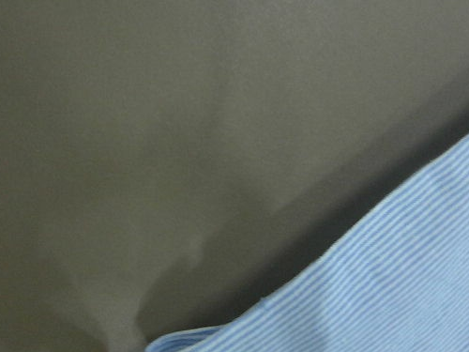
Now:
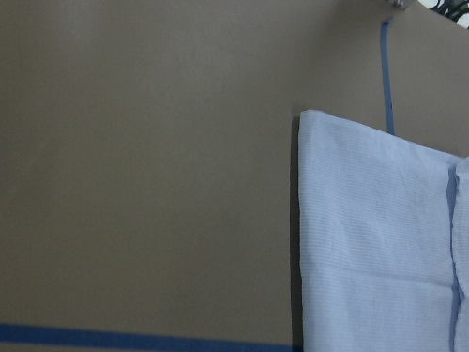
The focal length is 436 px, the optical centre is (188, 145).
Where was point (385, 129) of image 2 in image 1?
out of view
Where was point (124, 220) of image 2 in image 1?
out of view
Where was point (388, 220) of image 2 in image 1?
out of view
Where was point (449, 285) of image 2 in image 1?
out of view
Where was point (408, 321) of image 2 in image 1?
out of view
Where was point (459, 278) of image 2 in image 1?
out of view
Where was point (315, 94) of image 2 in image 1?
out of view
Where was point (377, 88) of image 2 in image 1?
out of view
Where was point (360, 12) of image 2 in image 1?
out of view
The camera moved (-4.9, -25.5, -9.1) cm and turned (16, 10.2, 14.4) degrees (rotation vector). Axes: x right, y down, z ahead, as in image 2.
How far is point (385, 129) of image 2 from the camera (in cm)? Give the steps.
Match in image 1: out of view, so can't triangulate
Depth by eye ~ 43.0 cm
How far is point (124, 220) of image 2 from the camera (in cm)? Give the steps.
Match in image 1: out of view, so can't triangulate
Depth by eye ~ 28.8 cm
